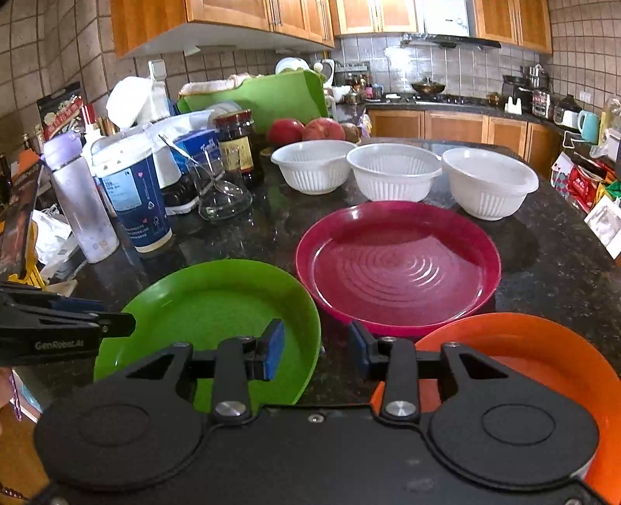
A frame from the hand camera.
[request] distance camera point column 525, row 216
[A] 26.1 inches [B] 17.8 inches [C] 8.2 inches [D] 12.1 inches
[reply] [D]
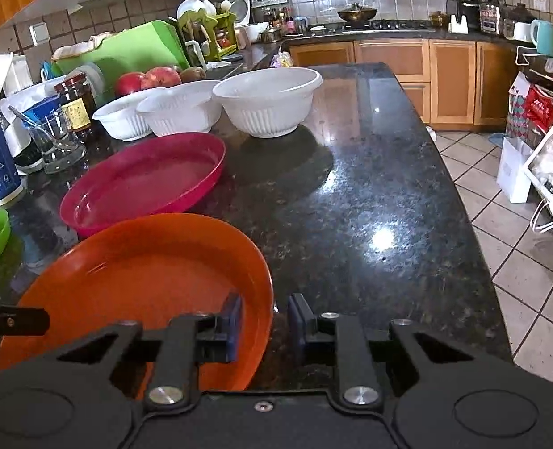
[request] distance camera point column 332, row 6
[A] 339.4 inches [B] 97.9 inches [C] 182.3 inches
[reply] [B]
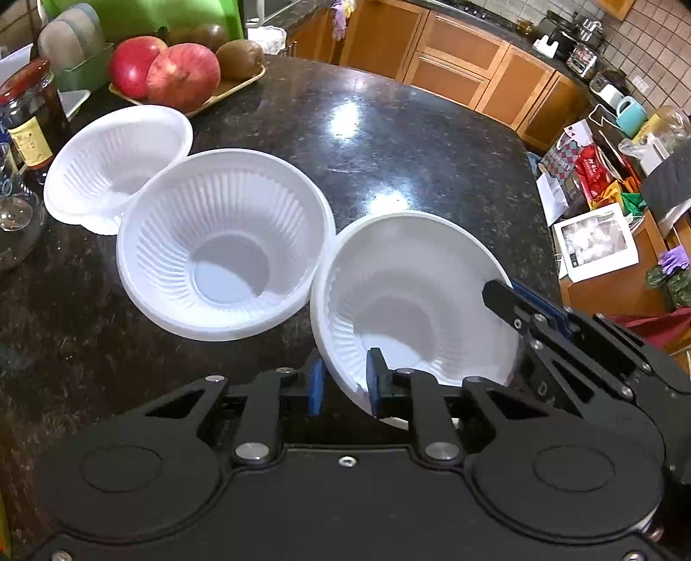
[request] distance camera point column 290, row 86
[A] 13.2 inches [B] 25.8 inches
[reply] [A]
